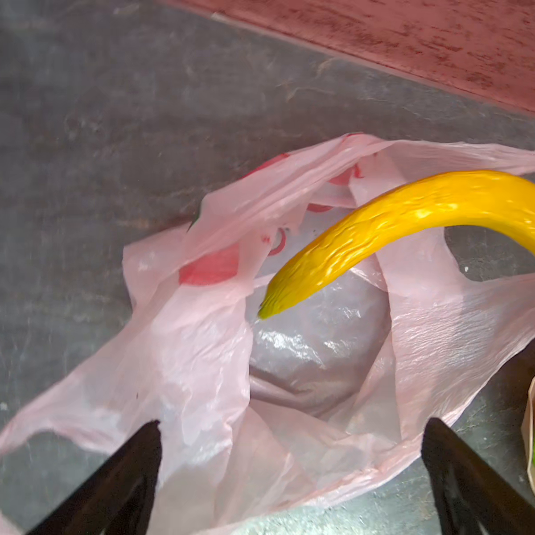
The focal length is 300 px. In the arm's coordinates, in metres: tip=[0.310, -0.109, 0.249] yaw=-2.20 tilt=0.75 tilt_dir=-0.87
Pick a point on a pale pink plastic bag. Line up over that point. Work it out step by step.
Pale pink plastic bag: at (300, 431)
Going straight down, the gripper lands at: (245, 385)
Offset right in the picture ≈ 0.057 m
Offset up in the picture ≈ -0.044 m
Picture right, in the arm's axes = (cos(yaw), sin(yaw)) = (cos(-2.20), sin(-2.20)) = (-0.589, -0.808)
Picture up, in the arm's axes = (-sin(yaw), cos(yaw)) = (0.808, -0.589)
Move = offset right × picture right + offset up × picture up = 0.057 × (-0.589, -0.808) + (-0.044) × (0.808, -0.589) = (-0.069, -0.020) m
New position = tip + move = (0.310, -0.109) + (-0.069, -0.020) = (0.241, -0.129) m
Distance to move = √((-0.069)² + (-0.020)²) = 0.072 m
Lined up to begin with (within 0.02 m)? 0.072 ≥ 0.02, so no
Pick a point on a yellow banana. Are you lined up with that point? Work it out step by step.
Yellow banana: at (490, 199)
Going straight down, the gripper lands at: (245, 385)
Offset right in the picture ≈ 0.115 m
Offset up in the picture ≈ 0.097 m
Picture right, in the arm's axes = (cos(yaw), sin(yaw)) = (cos(-2.20), sin(-2.20)) = (-0.589, -0.808)
Picture up, in the arm's axes = (-sin(yaw), cos(yaw)) = (0.808, -0.589)
Move = offset right × picture right + offset up × picture up = 0.115 × (-0.589, -0.808) + 0.097 × (0.808, -0.589) = (0.011, -0.150) m
New position = tip + move = (0.310, -0.109) + (0.011, -0.150) = (0.321, -0.259) m
Distance to move = √(0.011² + (-0.150)²) = 0.150 m
Lined up (within 0.02 m)? 0.150 ≥ 0.02, so no
